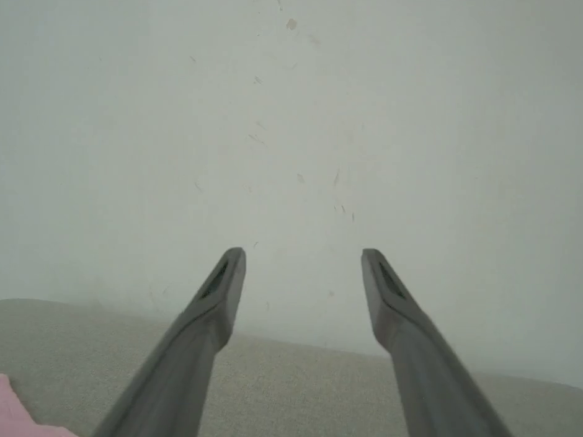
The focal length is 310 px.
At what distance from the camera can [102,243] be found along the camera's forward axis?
2.230ft

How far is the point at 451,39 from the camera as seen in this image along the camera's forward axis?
42.9cm

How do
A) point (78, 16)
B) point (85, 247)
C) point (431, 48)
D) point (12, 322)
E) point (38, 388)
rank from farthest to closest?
point (85, 247) → point (78, 16) → point (12, 322) → point (431, 48) → point (38, 388)

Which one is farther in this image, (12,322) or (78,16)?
(78,16)

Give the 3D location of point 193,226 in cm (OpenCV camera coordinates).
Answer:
(-19.2, 1.7, 61.1)

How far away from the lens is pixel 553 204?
0.446m

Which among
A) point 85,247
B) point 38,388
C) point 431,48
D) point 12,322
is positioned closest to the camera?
point 38,388

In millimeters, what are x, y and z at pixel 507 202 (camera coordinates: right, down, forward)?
(338, -25, 461)

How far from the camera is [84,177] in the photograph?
650mm

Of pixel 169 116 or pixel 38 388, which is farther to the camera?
pixel 169 116

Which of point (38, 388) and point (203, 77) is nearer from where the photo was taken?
point (38, 388)

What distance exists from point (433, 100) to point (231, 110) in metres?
0.331

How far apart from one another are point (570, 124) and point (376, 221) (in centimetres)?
31.4

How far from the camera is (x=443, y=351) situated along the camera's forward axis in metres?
0.066

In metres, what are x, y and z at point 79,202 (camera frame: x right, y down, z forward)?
(-0.453, -0.034, 0.668)

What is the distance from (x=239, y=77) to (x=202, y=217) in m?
0.265

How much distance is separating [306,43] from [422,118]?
0.218m

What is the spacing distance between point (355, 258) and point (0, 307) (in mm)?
639

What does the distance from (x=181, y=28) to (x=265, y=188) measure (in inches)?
12.16

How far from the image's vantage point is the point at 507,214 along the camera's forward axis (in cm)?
46.5

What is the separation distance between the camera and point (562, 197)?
44.0 centimetres

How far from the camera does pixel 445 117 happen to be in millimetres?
455

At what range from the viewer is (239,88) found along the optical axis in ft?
1.719
